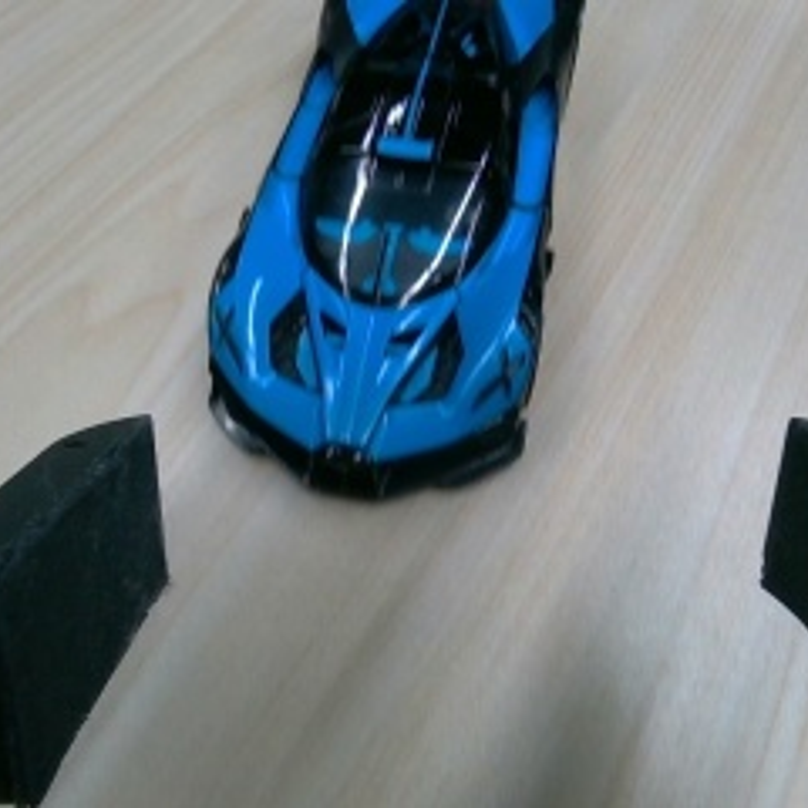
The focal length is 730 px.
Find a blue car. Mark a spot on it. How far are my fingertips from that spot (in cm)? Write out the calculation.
Where the fingertips would meet: pixel (463, 452), depth: about 11.4 cm
Blue car: pixel (378, 287), depth: about 14.6 cm
Forward = object depth - fingertip depth = 14.6 - 11.4 = 3.2 cm
Right of the fingertips: about -1.4 cm
Down from the fingertips: about -3.1 cm
Distance = sqrt(forward^2 + right^2 + down^2) = sqrt(3.2^2 + (-1.4)^2 + (-3.1)^2) = 4.7 cm
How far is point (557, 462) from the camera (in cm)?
15.3
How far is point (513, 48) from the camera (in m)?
0.168
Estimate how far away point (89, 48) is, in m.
0.220
